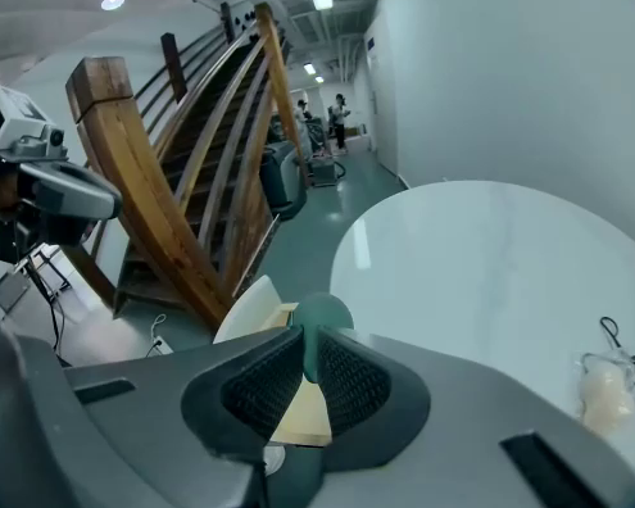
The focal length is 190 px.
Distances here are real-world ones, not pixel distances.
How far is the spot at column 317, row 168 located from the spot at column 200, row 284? roughly 2.086 metres
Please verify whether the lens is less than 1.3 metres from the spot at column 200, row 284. yes
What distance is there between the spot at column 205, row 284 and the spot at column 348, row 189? roughly 2.035 metres
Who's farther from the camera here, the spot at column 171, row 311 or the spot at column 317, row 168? the spot at column 317, row 168
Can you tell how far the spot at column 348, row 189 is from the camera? roughly 2.320 metres
